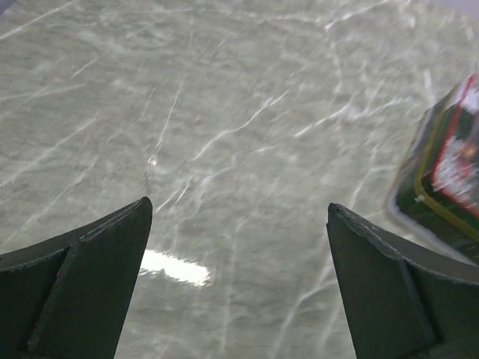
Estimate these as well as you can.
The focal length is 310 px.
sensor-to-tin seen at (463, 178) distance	24 centimeters.
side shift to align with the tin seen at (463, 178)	Right 17 centimeters.
